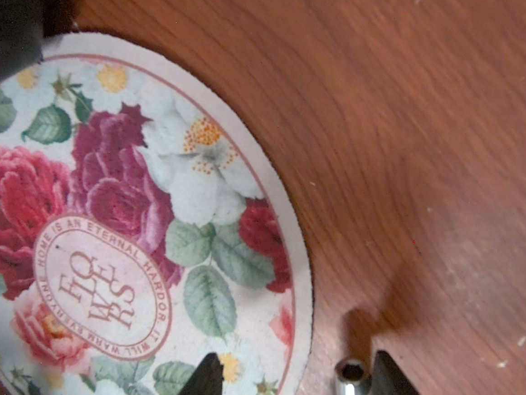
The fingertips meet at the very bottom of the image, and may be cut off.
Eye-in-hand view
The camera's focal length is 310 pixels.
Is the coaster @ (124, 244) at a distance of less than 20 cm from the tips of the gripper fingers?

Yes

